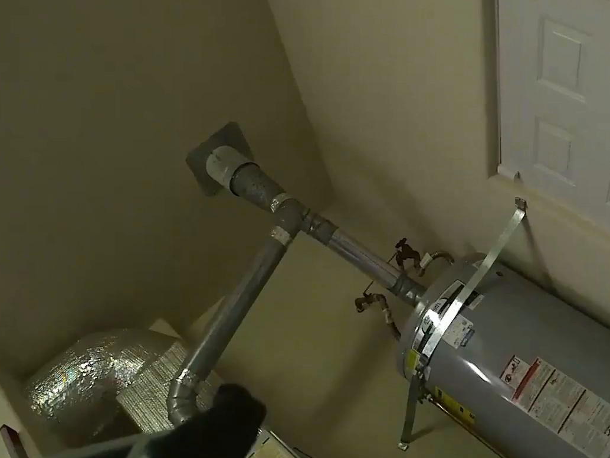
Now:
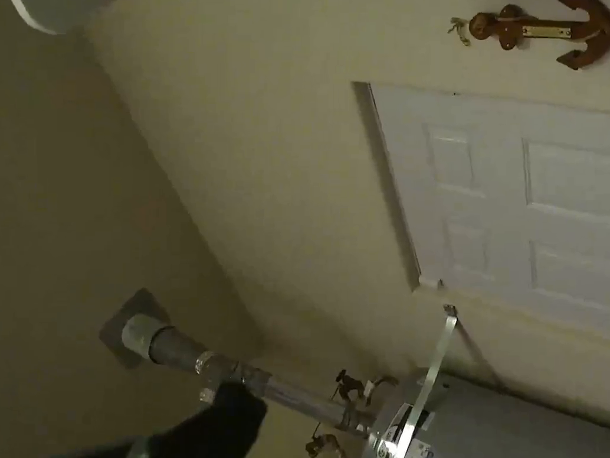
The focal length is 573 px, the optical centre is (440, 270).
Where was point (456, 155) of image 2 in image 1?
[566, 52]
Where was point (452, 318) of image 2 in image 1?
[521, 212]
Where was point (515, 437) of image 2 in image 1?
[553, 335]
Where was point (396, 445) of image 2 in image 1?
[441, 317]
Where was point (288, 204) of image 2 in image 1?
[388, 67]
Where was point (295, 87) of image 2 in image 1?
out of view
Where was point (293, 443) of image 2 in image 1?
[345, 294]
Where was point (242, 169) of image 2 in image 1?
[350, 24]
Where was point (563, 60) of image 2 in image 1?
out of view
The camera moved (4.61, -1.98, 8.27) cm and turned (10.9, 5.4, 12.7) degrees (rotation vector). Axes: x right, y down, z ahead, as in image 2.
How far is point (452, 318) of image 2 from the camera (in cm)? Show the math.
Match in image 1: (521, 212)
Lens distortion: small
Without the rotation = (521, 212) rotated by (-10.9, -5.4, -12.7) degrees = (464, 310)
Shift in x = 464 - 452 = 12 px
Pixels from centre = 464 - 440 = 24 px
Depth = (focal length · move right - pixels from centre · move ahead) / shift = (573 · 4.61 - 24 · 8.27) / 12 = (2641.53 - 198.48) / 12 = 2443.05 / 12 = 203.6 cm
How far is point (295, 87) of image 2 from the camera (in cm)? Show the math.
Match in image 1: out of view, so can't triangulate
Estimated depth ≈ 159.5 cm
